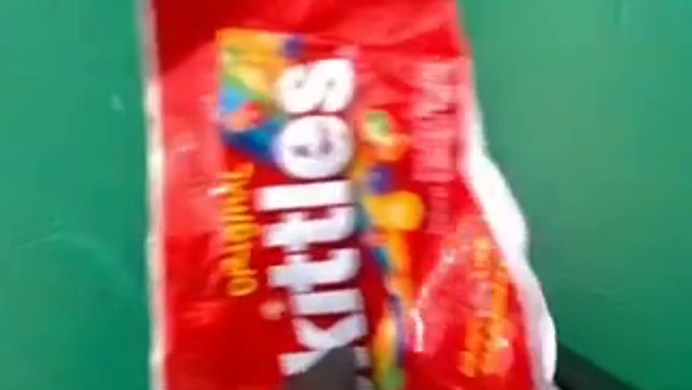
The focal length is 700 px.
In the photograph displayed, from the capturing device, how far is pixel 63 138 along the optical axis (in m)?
0.101

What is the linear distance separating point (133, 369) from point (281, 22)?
53 mm

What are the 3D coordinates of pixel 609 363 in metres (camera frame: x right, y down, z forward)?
(0.038, 0.024, 0.097)

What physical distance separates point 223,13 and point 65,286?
0.044m

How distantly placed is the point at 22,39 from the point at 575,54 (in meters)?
0.077

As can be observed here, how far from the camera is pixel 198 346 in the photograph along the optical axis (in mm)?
93

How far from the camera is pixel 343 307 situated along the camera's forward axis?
90 mm

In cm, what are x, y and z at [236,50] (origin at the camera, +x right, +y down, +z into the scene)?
(-1.4, -1.9, 9.4)

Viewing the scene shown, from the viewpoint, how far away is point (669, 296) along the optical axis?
3.81 inches

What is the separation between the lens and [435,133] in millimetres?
89

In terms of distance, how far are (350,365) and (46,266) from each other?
0.153ft

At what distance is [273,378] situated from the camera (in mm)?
92

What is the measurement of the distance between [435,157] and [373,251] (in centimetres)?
1.4

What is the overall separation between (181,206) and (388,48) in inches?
1.35

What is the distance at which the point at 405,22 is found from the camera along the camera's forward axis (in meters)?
0.092

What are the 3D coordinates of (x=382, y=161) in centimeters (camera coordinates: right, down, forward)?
(0.5, -0.4, 8.9)

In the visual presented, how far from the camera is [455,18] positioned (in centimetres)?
9.2

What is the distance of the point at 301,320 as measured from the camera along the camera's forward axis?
9.1 cm
